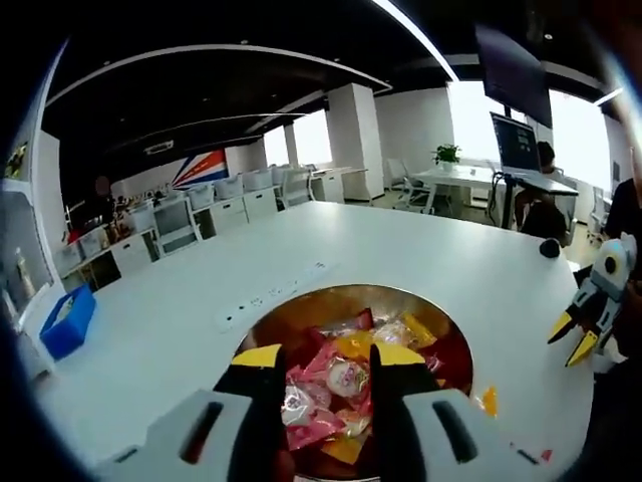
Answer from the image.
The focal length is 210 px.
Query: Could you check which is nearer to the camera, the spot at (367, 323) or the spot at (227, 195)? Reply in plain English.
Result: the spot at (367, 323)
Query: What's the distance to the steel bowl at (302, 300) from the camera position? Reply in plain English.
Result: Looks like 0.23 m.
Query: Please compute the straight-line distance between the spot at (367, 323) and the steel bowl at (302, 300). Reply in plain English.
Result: Just about 0.08 m.
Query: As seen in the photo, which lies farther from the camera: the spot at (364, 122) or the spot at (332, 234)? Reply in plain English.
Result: The spot at (364, 122) lies farther out.
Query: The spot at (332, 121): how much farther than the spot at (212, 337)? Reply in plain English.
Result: 3.75 m more distance.
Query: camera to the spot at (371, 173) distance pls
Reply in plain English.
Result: The depth is 4.15 m.
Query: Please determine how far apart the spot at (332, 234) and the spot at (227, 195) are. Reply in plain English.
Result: That's roughly 1.88 m.
